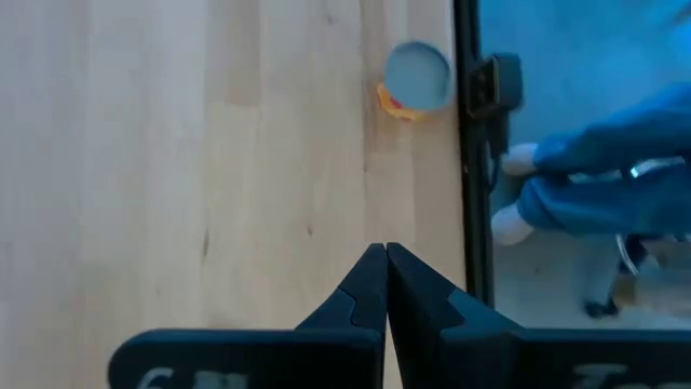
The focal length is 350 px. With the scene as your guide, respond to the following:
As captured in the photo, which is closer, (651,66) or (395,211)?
(395,211)

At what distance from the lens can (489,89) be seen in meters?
0.30

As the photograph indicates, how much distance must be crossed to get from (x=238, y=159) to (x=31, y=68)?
179mm

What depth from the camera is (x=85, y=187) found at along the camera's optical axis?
0.28 metres

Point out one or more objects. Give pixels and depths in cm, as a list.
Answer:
- can (416,79): 31.0 cm

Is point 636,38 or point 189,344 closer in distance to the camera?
point 189,344

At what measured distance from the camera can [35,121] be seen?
0.28 meters

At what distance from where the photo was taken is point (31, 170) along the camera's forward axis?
278 millimetres

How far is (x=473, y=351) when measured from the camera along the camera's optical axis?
45 millimetres

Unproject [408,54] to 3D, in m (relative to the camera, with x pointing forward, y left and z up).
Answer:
(0.311, -0.054, 0.128)

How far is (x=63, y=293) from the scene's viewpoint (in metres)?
0.28

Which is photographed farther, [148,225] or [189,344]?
[148,225]

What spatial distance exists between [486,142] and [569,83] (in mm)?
1242

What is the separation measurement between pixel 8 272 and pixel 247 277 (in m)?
0.18

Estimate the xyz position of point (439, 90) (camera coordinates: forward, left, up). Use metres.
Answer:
(0.313, -0.082, 0.097)

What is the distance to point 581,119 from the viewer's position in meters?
1.29

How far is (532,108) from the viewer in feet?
4.13

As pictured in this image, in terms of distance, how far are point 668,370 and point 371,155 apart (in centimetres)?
29.9
